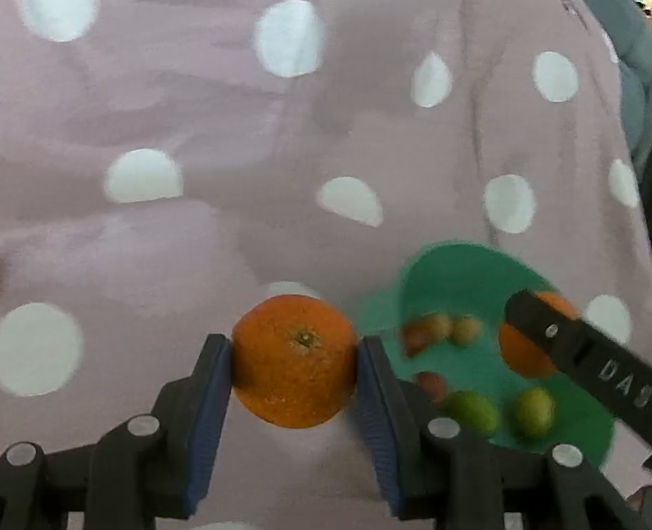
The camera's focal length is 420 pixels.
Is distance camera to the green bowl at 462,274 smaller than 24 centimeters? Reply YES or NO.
NO.
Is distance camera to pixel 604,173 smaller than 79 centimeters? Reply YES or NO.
YES.
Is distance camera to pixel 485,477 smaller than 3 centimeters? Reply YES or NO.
NO.
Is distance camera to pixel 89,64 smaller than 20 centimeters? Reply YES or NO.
NO.
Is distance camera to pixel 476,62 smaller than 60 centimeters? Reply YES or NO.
YES.
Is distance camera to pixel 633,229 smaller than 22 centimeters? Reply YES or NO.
NO.
